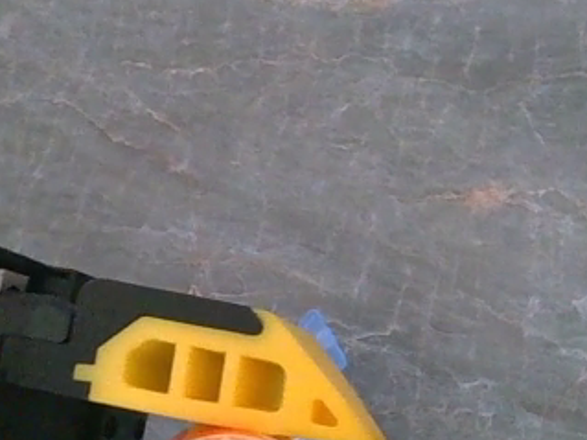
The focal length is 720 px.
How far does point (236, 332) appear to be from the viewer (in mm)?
148

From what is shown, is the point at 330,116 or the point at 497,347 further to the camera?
the point at 330,116

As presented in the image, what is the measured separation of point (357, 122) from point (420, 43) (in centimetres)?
4.7

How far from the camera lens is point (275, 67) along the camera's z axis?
378mm

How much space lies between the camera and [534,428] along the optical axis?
1.022ft

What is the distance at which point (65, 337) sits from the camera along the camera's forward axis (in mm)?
147

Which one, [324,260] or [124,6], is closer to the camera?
[324,260]

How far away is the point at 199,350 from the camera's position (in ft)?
0.488

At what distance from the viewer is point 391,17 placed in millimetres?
362

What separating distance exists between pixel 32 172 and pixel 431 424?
26.6cm

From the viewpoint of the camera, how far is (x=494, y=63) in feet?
1.123

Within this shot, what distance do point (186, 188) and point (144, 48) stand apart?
3.35 inches

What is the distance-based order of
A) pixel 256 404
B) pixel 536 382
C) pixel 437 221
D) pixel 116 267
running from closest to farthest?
pixel 256 404
pixel 536 382
pixel 437 221
pixel 116 267

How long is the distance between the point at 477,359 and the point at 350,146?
0.388 ft

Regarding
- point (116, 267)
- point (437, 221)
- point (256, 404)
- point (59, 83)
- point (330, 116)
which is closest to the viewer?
point (256, 404)

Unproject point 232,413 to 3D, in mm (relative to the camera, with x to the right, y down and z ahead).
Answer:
(-13, 40, 145)

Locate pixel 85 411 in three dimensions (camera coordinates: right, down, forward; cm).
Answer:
(-5.3, 4.8, 17.6)

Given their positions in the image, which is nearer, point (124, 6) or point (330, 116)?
point (330, 116)

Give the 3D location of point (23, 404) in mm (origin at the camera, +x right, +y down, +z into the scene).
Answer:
(-61, 41, 155)

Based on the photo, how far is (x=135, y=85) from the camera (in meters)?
0.404

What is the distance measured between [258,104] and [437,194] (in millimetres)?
104

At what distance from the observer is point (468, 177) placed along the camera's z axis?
0.338m

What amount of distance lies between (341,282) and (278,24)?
0.137 metres
